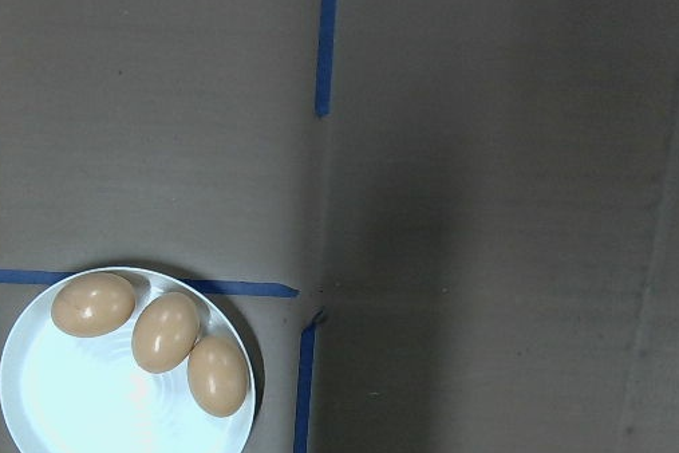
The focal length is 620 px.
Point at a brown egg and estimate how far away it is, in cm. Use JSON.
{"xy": [97, 302], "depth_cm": 40.6}
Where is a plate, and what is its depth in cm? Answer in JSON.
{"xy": [117, 433], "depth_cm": 46.0}
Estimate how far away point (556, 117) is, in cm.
40.6
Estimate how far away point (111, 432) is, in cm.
46.1
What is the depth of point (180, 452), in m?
0.462
